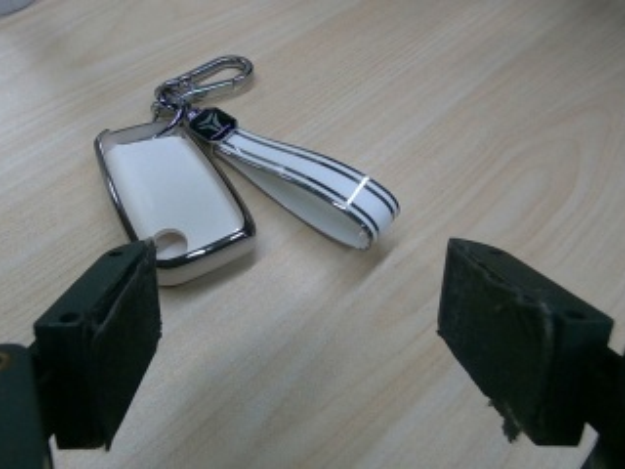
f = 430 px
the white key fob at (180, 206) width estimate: 3.7 cm
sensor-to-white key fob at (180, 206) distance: 14.3 cm
